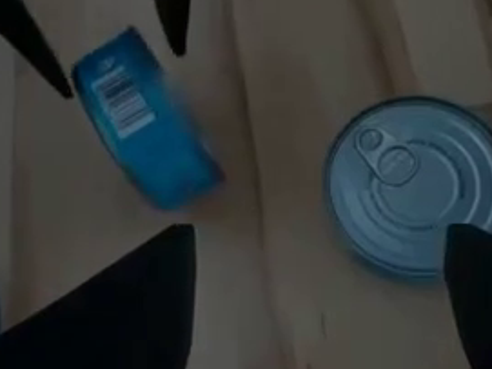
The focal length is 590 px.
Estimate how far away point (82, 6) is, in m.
0.368
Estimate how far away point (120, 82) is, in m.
0.244
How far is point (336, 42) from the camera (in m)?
0.336
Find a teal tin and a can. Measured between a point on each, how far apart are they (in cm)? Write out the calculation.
Teal tin: pixel (140, 119), depth ≈ 24.2 cm
Can: pixel (418, 171), depth ≈ 27.2 cm
Gap in the image plane ≈ 12.4 cm
Depth gap = 27.2 − 24.2 = 3.0 cm
Total distance = √(gap in the image plane² + depth gap²) = √(12.4² + 3.0²) = 12.8 cm
